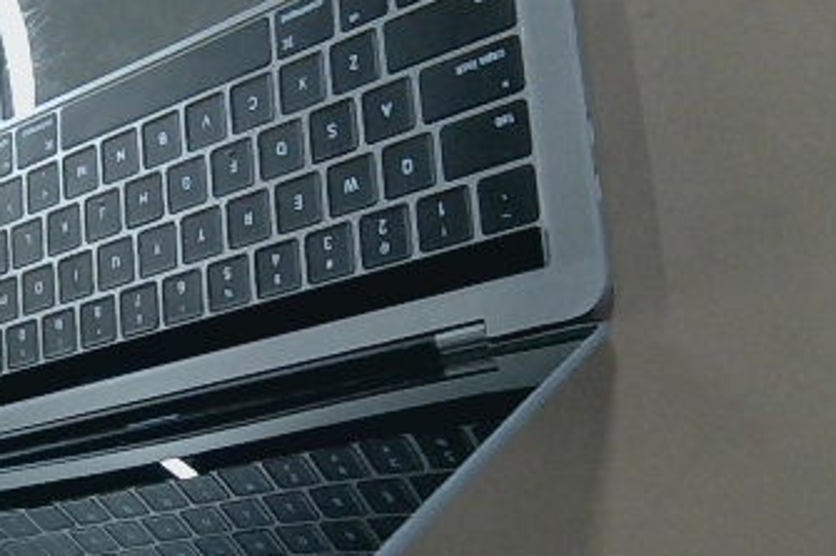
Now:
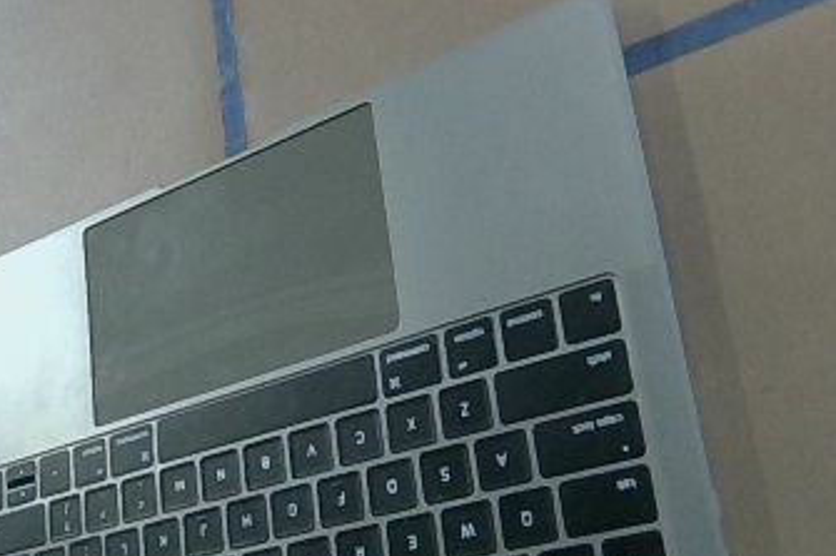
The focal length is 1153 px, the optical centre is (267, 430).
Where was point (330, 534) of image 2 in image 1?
[221, 203]
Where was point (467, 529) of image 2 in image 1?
[351, 184]
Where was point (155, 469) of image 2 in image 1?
[59, 157]
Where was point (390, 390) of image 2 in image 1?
[283, 51]
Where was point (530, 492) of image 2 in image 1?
[412, 139]
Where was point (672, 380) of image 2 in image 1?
[555, 9]
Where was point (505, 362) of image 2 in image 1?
[394, 9]
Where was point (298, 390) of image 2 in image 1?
[196, 61]
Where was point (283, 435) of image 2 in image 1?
[179, 108]
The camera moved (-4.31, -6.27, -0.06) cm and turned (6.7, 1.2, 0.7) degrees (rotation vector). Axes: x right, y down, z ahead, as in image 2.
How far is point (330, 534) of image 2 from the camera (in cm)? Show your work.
Match in image 1: (221, 203)
Lens distortion: small
Corrected for the turn = (221, 203) rotated by (-6.7, -1.2, -0.7) degrees = (196, 341)
Shift in y = 341 - 534 = -193 px
Pixels from centre = 341 - 430 = -89 px
Depth = (focal length * move down - pixels from centre * move ahead) / shift = (1153 * (-6.27) - (-89) * (-0.06)) / (-193) = (-7229.31 - 5.34) / (-193) = -7234.65 / (-193) = 37.5 cm
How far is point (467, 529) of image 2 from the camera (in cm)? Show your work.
Match in image 1: (351, 184)
Lens distortion: small
Corrected for the turn = (351, 184) rotated by (-6.7, -1.2, -0.7) degrees = (323, 322)
Shift in y = 322 - 529 = -207 px
Pixels from centre = 322 - 430 = -108 px
Depth = (focal length * move down - pixels from centre * move ahead) / shift = (1153 * (-6.27) - (-108) * (-0.06)) / (-207) = (-7229.31 - 6.48) / (-207) = -7235.79 / (-207) = 35.0 cm
